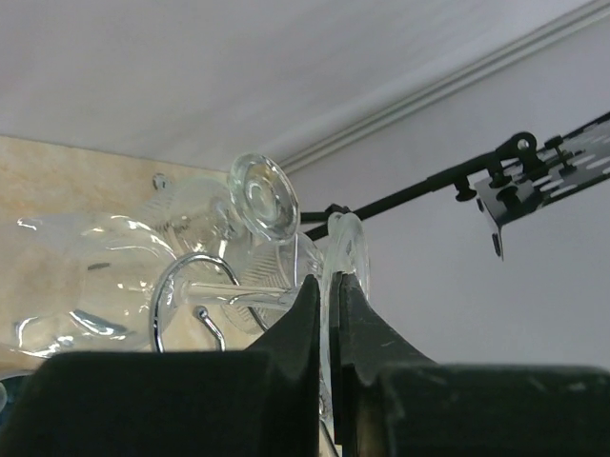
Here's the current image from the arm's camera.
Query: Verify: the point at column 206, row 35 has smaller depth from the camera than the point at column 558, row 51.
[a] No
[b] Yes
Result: b
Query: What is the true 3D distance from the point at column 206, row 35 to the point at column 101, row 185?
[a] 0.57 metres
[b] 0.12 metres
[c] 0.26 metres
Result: c
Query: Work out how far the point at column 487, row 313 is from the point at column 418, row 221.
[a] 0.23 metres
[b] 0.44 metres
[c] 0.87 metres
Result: a
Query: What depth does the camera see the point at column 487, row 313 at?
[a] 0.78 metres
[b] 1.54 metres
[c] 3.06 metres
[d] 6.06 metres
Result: a
